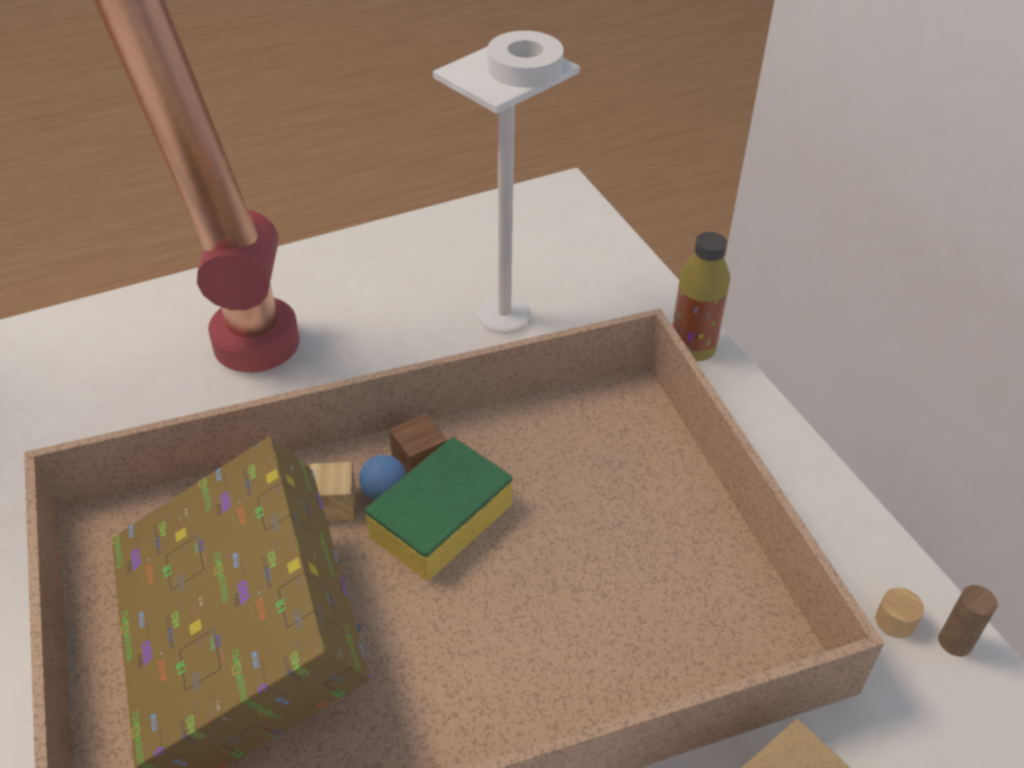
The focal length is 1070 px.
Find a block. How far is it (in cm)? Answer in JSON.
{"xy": [415, 441], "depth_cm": 98.2}
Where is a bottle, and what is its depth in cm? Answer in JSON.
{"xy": [702, 296], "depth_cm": 105.9}
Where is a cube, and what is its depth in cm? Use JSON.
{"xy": [336, 489], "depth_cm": 94.3}
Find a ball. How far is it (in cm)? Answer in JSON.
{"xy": [380, 475], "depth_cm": 95.3}
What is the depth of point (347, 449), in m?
1.03
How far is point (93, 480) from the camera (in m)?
0.96
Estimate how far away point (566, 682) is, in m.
0.85
